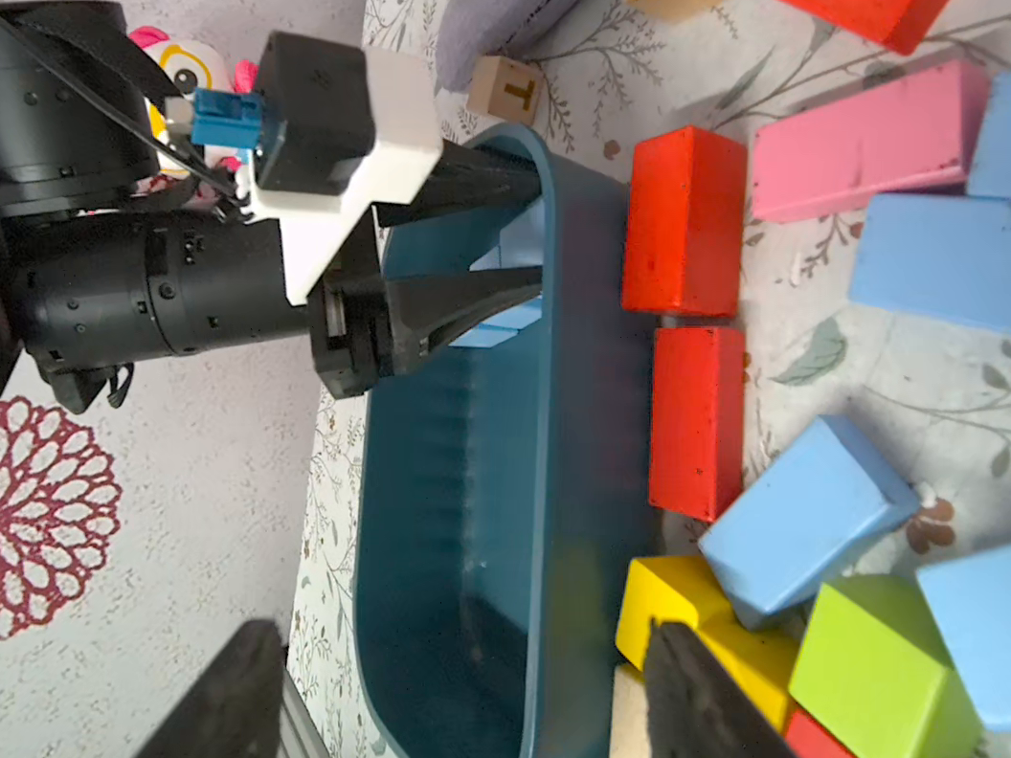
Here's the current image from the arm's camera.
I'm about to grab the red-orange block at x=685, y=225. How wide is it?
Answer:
I'd put it at 0.039 m.
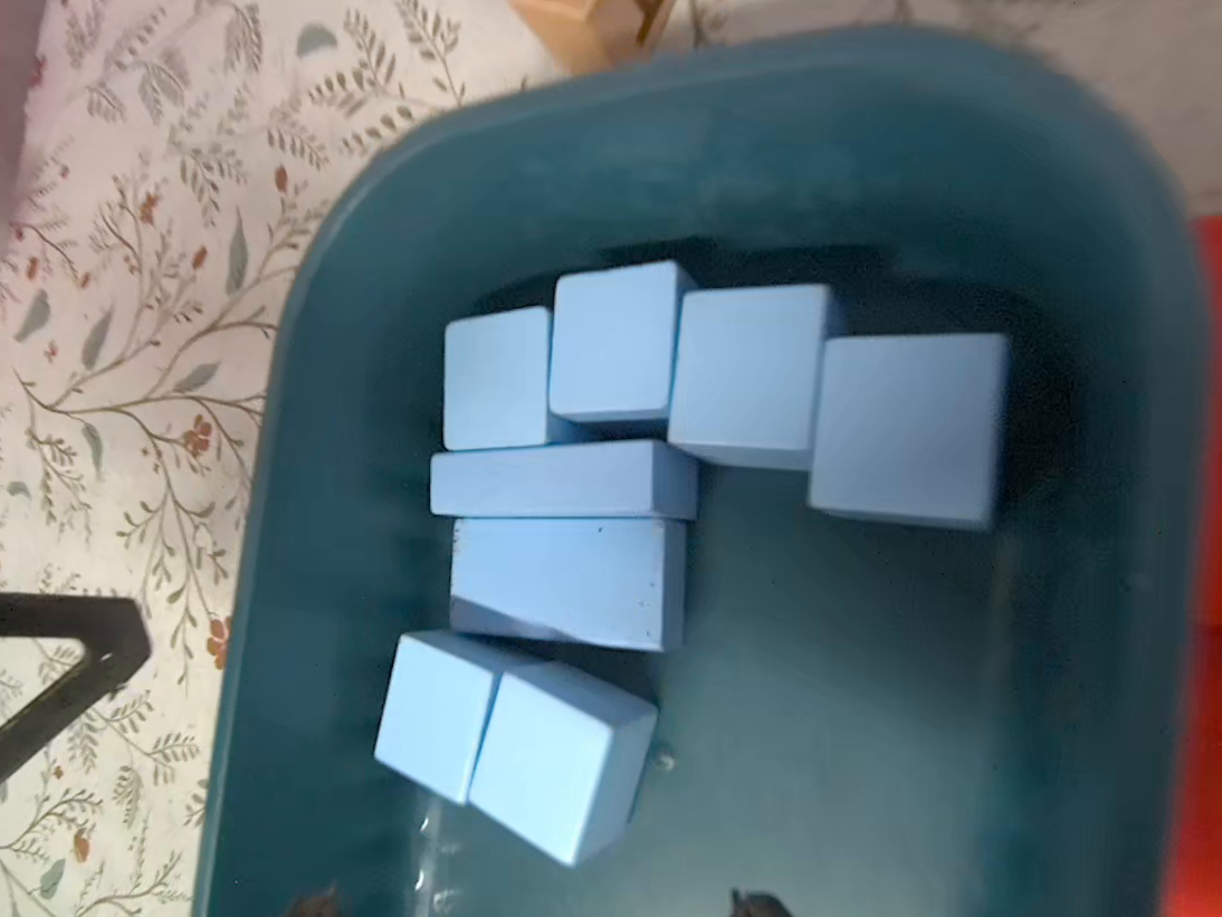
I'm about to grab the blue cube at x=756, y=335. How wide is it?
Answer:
I'd put it at 0.028 m.
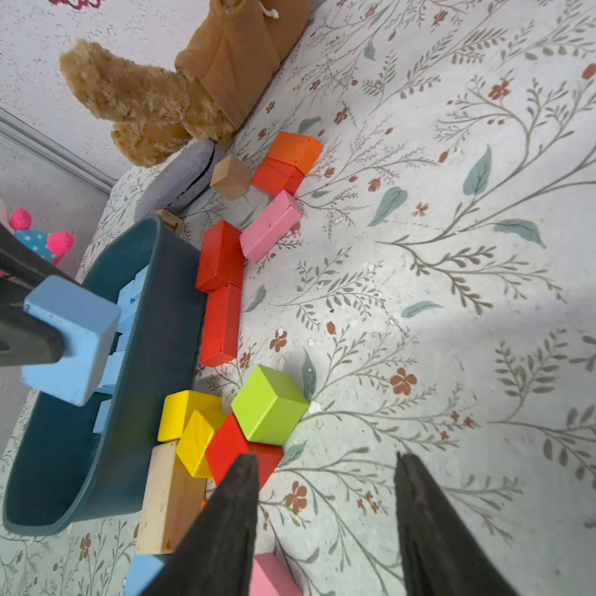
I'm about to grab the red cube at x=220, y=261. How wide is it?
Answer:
I'd put it at 0.039 m.
